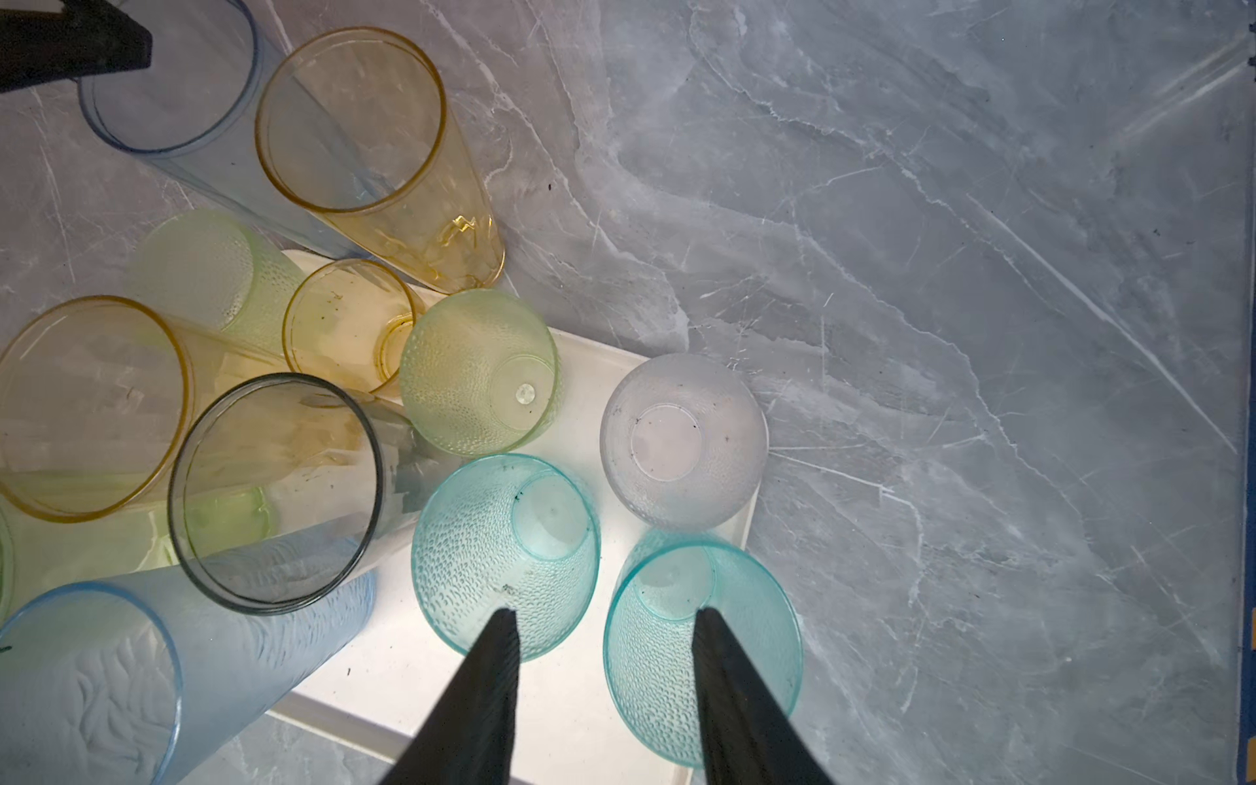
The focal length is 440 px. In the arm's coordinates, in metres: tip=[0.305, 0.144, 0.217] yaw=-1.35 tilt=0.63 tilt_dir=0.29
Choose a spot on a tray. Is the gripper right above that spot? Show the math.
Tray: at (364, 701)
Going straight down, the gripper lands at: (624, 512)
Offset right in the image ≈ -0.169 m
Offset up in the image ≈ -0.112 m
Image right, in the arm's axes = (cos(yaw), sin(yaw)) = (cos(-1.35), sin(-1.35)) = (0.219, -0.976)
Image up, in the arm's axes = (-sin(yaw), cos(yaw)) = (0.976, 0.219)
Move = offset right * image right + offset up * image up = -0.169 * (0.219, -0.976) + (-0.112) * (0.976, 0.219) = (-0.146, 0.140) m
Target = tip + move = (0.305, 0.144) + (-0.146, 0.140) = (0.159, 0.284) m
Length of the move = sqrt((-0.146)^2 + 0.140^2) = 0.202 m
Lined up (within 0.02 m)? 0.202 >= 0.02, so no
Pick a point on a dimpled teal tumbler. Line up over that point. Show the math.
Dimpled teal tumbler: at (494, 551)
Going straight down, the gripper lands at: (624, 512)
Offset right in the image ≈ -0.055 m
Offset up in the image ≈ -0.004 m
Image right, in the arm's axes = (cos(yaw), sin(yaw)) = (cos(-1.35), sin(-1.35)) = (0.219, -0.976)
Image up, in the arm's axes = (-sin(yaw), cos(yaw)) = (0.976, 0.219)
Move = offset right * image right + offset up * image up = -0.055 * (0.219, -0.976) + (-0.004) * (0.976, 0.219) = (-0.016, 0.053) m
Target = tip + move = (0.305, 0.144) + (-0.016, 0.053) = (0.289, 0.197) m
Length of the move = sqrt((-0.016)^2 + 0.053^2) = 0.055 m
Lined up before moving (within 0.02 m)? 0.055 >= 0.02, so no
